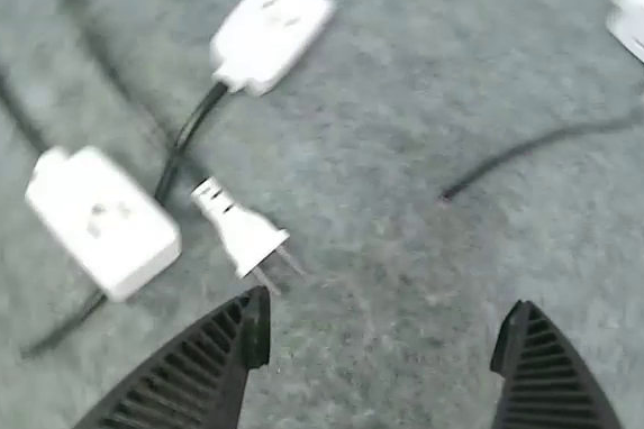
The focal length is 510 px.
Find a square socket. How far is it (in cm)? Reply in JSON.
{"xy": [102, 222], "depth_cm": 17.1}
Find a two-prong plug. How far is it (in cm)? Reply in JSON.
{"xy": [241, 233], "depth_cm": 19.8}
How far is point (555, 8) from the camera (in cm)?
29.0
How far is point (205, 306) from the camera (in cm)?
19.8
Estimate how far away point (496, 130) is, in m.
0.257
